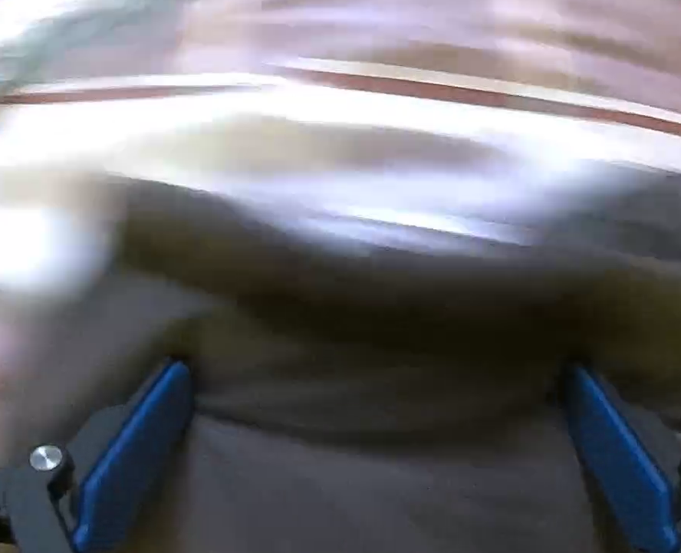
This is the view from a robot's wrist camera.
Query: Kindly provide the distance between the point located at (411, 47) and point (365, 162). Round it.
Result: They're about 8 cm apart.
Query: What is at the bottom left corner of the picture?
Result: It is one of the gripper's fingers, with a blue pad and a dark mount.
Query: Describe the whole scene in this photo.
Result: A close, motion-blurred view shows a dark, soft-looking surface like fabric filling the lower part of the picture, with two blue-padded gripper fingers at the bottom corners. Above it are bright white and pale areas, crossed by a reddish-brown stripe, with a blurry pinkish background at the top.
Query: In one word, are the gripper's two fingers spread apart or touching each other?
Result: Apart
